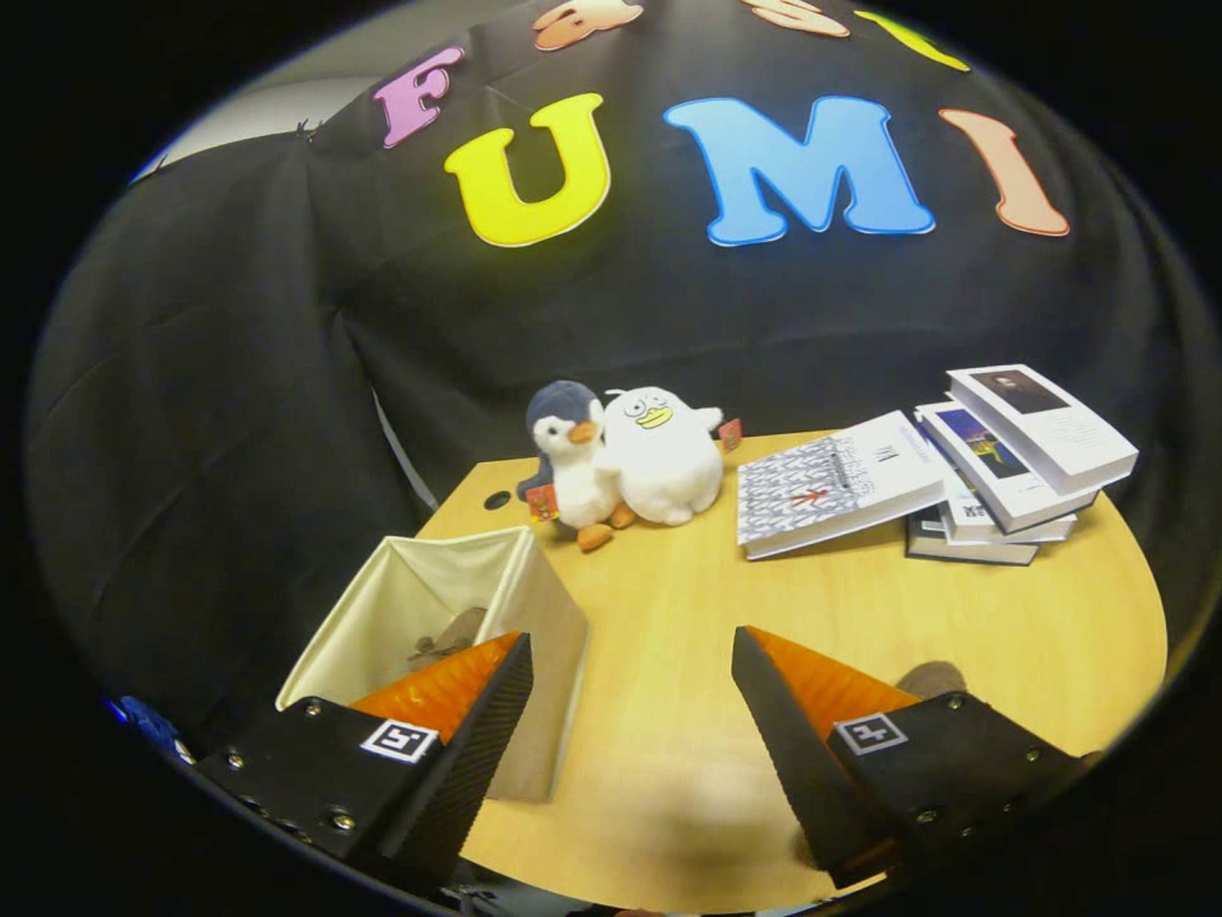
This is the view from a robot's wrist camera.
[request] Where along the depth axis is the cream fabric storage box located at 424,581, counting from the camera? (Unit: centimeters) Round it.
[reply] 41 cm
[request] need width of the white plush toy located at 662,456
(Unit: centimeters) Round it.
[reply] 16 cm
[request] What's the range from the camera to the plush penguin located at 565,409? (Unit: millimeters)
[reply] 498 mm
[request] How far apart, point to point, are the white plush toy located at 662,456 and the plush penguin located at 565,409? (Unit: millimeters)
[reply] 136 mm
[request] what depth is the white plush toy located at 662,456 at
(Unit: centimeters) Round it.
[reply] 51 cm
